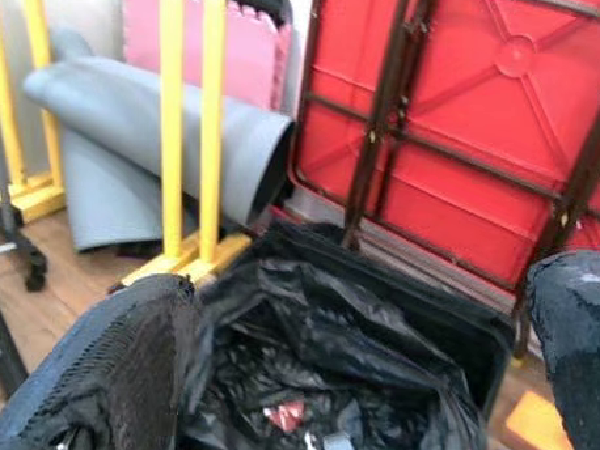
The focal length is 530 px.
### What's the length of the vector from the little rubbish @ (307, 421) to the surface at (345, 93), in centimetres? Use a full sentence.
The vector from the little rubbish @ (307, 421) to the surface at (345, 93) has a length of 66.4 centimetres.

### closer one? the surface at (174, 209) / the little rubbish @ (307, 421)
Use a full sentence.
When the surface at (174, 209) and the little rubbish @ (307, 421) are compared by distance to the camera, the closer is the little rubbish @ (307, 421).

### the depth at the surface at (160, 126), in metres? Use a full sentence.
The surface at (160, 126) lies at roughly 1.149 metres from the camera.

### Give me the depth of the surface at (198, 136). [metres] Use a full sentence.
Measured from the camera, the surface at (198, 136) is 1.126 metres away.

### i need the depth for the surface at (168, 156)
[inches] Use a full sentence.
In camera coordinates, the surface at (168, 156) has a depth of 43.1 inches.

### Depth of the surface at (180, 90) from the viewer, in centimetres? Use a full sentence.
Measured from the camera, the surface at (180, 90) is 103.8 centimetres away.

